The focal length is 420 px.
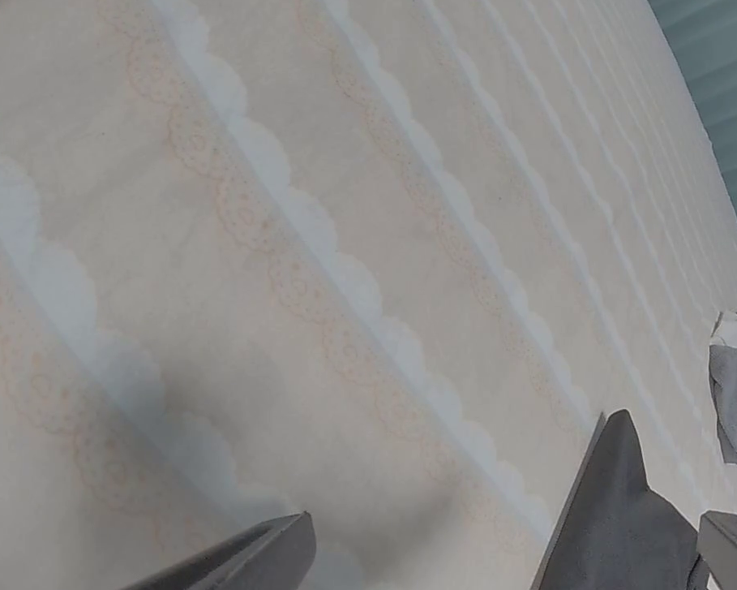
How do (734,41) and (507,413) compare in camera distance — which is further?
(734,41)

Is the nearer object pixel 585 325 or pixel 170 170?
pixel 170 170

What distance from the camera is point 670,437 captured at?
0.293 meters

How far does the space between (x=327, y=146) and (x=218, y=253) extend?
0.205ft

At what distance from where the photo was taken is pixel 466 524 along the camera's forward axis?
0.160 meters

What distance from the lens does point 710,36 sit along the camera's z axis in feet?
3.169

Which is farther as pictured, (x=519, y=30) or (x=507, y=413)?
(x=519, y=30)

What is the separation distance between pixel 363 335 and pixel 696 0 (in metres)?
1.633

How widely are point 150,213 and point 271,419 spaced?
0.072 metres

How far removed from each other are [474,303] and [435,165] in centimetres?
7.0

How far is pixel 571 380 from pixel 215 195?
206 mm

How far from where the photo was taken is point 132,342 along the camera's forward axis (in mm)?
116

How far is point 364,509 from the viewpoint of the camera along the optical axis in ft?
0.459

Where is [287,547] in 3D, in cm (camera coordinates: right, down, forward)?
(-2.2, 5.8, 9.2)

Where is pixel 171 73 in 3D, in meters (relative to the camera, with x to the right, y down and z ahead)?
(-0.071, -0.074, 0.137)

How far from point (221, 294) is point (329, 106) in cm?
9.0

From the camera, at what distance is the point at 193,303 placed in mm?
128

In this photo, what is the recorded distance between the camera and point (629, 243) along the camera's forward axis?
1.047 ft

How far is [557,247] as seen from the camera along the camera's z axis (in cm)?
24.7

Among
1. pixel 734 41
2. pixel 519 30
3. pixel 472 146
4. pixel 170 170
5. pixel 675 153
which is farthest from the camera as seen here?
pixel 734 41

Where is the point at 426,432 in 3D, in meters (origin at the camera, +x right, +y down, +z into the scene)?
(0.021, 0.054, 0.162)

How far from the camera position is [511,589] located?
0.534ft

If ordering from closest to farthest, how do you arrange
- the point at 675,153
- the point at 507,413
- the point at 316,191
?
the point at 316,191 < the point at 507,413 < the point at 675,153
